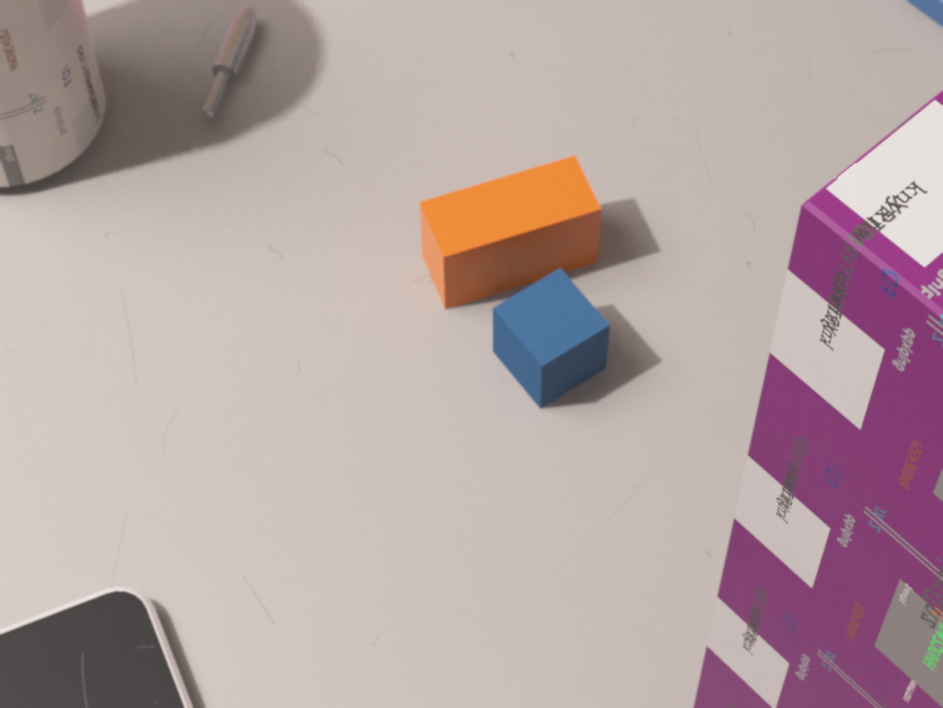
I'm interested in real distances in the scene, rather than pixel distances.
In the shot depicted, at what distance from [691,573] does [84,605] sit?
0.169m

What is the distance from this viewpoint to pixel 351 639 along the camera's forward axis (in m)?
0.573

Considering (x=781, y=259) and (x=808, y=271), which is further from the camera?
(x=781, y=259)

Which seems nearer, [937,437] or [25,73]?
[937,437]

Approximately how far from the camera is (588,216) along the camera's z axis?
615mm

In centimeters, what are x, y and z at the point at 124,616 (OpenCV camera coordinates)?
(-9.5, 7.2, 56.8)

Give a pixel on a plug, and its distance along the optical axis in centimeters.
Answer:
(230,57), 67.1 centimeters

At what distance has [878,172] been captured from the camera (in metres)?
0.308

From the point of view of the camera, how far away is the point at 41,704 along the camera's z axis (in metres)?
0.555

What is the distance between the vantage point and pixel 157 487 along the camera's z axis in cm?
59.8

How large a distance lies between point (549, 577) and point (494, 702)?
4.1 cm

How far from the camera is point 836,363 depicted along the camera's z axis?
0.327m

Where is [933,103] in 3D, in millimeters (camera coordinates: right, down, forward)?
(70, -38, 315)

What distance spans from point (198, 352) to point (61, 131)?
0.272 ft

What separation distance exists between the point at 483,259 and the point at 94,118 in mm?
137

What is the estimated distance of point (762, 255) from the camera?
63.9 cm

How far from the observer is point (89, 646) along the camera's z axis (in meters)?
0.563

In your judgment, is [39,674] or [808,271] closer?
[808,271]
